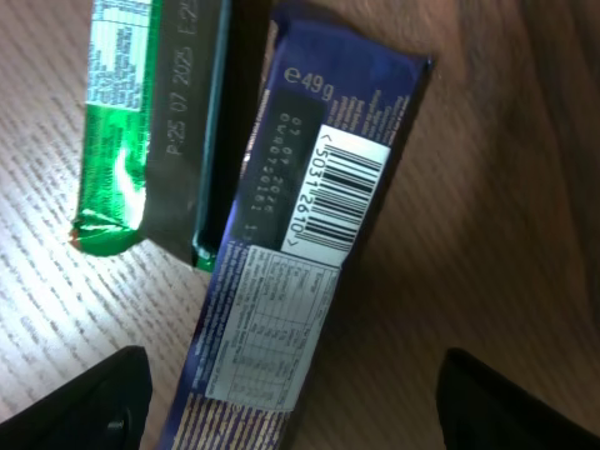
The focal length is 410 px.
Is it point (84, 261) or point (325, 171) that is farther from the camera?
point (84, 261)

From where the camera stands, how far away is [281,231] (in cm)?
9.2

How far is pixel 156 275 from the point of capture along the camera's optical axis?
0.375ft

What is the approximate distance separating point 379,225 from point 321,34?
2.04 inches

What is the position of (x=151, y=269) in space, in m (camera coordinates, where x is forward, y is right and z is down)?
(0.114, -0.042, 0.013)

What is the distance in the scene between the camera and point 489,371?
8.0 cm

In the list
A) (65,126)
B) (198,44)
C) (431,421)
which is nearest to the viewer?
(198,44)

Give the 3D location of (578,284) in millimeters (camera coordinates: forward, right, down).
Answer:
(118, 80, 17)

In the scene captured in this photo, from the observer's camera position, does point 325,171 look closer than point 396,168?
Yes

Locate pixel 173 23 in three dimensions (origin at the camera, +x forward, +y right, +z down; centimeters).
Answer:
(8.4, -2.7, -4.2)

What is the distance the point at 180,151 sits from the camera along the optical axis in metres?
0.091

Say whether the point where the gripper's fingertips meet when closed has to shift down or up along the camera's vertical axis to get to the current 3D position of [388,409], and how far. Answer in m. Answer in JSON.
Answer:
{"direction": "down", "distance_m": 0.023}

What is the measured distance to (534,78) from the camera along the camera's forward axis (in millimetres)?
107

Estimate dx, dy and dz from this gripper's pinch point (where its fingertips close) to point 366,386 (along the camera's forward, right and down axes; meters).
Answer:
(0.028, 0.023, 0.015)

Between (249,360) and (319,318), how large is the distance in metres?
0.020

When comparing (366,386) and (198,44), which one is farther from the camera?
(366,386)

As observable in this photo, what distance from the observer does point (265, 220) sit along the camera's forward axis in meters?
0.091

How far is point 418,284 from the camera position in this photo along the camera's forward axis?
0.117 meters

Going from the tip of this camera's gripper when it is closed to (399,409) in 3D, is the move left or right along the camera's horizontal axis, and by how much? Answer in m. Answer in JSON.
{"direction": "right", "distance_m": 0.034}

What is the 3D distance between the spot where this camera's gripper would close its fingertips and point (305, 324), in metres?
0.011

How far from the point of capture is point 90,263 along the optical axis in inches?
4.45

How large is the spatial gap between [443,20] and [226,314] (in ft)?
0.298

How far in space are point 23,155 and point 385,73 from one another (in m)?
0.096

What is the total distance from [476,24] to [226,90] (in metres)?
0.066

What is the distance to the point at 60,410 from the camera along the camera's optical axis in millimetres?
63

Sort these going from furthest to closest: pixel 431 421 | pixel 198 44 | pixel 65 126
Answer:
pixel 431 421
pixel 65 126
pixel 198 44
